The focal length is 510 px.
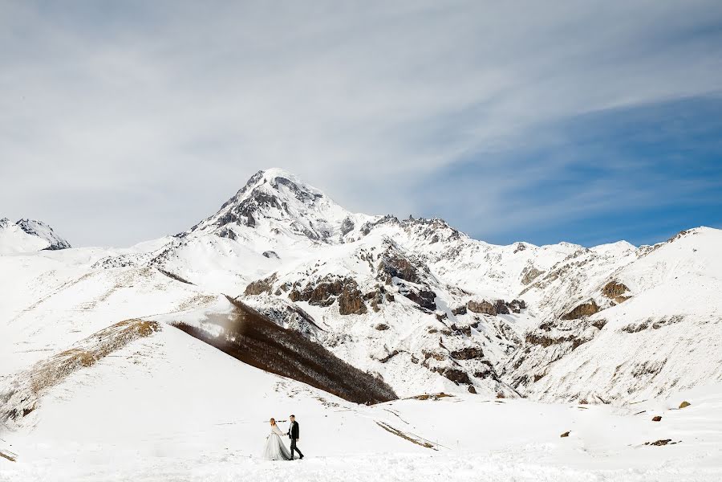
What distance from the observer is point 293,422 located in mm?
28875

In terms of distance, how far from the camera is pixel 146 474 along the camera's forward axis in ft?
74.8

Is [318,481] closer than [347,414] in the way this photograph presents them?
Yes

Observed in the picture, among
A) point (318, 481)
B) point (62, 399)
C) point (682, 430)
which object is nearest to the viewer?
point (318, 481)

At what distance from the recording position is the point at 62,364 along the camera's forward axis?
5944cm

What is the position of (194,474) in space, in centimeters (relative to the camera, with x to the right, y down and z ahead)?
(-749, 1049, 2300)

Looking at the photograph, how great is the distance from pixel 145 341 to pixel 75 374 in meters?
15.2

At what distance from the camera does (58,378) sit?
181ft

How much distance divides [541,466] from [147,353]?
59.2 m

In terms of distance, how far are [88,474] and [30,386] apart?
127 ft

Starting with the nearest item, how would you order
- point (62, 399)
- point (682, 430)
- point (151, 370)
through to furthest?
point (682, 430) → point (62, 399) → point (151, 370)

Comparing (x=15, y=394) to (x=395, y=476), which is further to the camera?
(x=15, y=394)

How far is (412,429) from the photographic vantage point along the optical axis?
176 ft

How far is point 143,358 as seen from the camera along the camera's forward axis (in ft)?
218

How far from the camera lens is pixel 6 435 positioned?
4259 cm

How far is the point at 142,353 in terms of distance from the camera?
222ft

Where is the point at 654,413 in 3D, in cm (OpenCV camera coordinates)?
(2078, 1219, 3622)

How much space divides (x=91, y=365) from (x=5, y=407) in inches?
389

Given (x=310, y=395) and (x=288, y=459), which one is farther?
(x=310, y=395)

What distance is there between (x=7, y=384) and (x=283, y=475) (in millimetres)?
50390

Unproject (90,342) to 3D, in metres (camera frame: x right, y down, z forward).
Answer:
(-37.48, 14.05, 70.75)

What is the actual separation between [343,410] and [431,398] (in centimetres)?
2111

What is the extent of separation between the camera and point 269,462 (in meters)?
26.9
